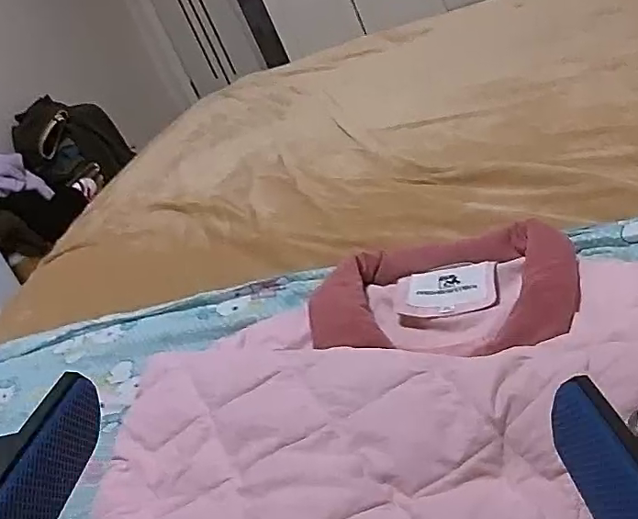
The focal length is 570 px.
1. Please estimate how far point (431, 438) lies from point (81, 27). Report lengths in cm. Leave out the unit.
304.4
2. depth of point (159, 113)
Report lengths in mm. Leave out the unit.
3242
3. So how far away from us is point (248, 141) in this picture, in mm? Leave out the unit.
1175
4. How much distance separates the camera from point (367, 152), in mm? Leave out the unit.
858
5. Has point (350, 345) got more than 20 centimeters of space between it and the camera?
yes
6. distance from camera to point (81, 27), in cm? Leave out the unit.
267.4
